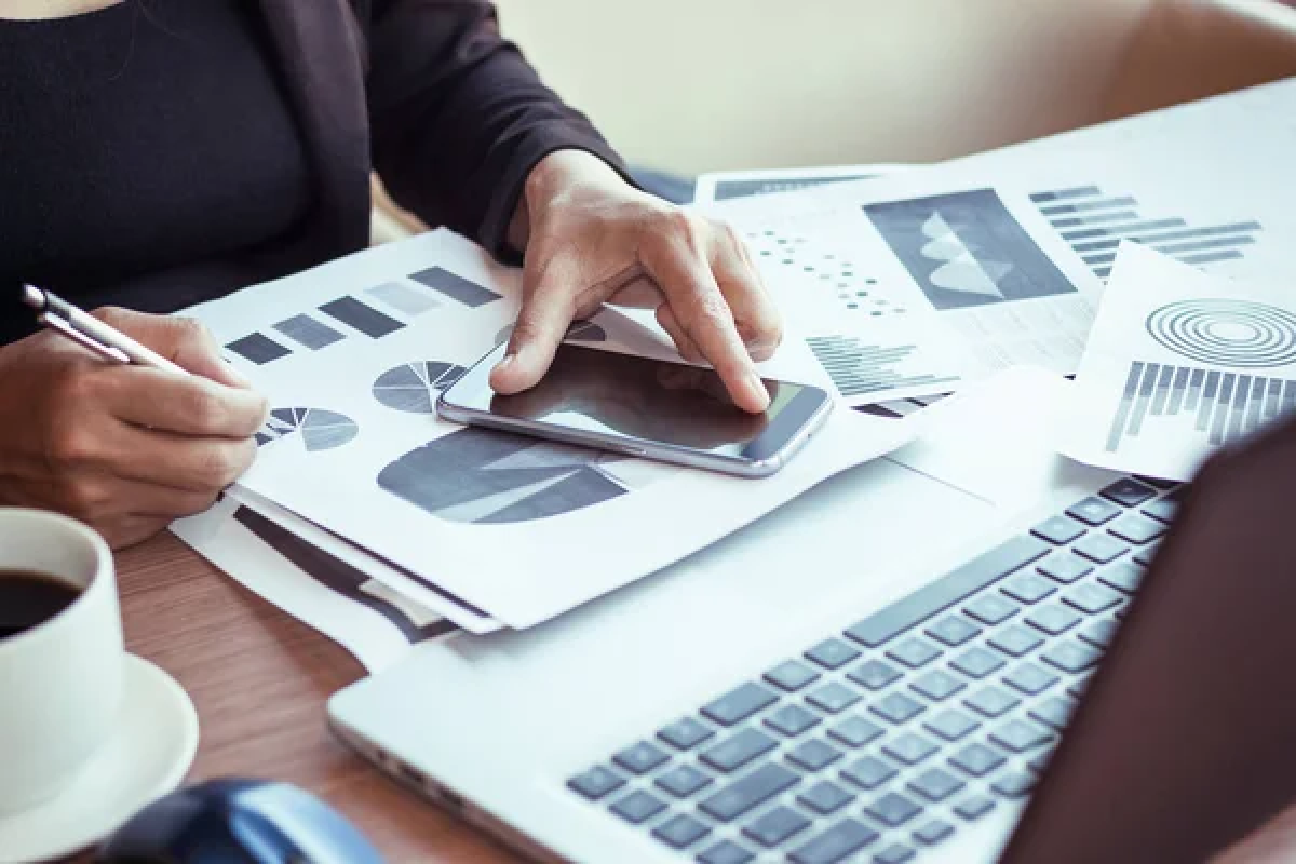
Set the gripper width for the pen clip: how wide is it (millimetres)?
3 mm
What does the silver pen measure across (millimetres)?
11 mm
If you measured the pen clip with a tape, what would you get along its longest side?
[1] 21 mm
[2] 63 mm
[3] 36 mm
3
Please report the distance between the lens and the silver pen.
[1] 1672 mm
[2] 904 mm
2
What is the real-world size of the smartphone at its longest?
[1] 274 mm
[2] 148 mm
2
